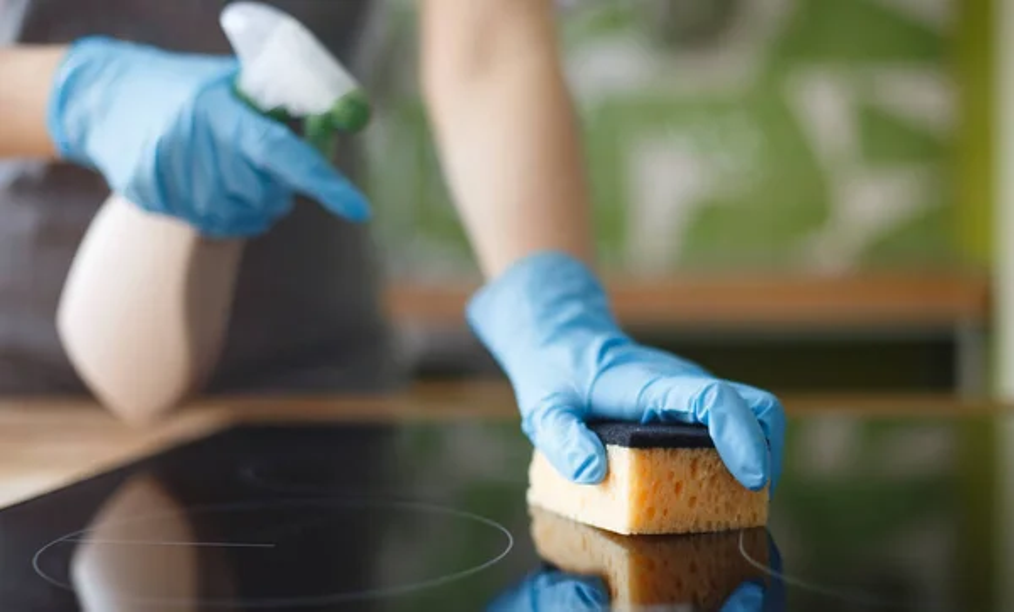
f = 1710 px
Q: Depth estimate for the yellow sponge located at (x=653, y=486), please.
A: 74.4 cm.
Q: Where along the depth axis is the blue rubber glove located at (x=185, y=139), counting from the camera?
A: 90.1 cm.
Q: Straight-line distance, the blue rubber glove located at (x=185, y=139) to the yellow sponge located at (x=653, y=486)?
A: 32.6 cm.
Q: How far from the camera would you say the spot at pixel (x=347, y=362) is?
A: 119.6 cm.
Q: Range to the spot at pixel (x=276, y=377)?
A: 117.2 cm.
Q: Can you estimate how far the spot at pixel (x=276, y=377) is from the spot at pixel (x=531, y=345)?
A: 33.0 cm.
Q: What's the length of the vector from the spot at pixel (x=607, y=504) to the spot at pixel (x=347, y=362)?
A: 46.2 cm.
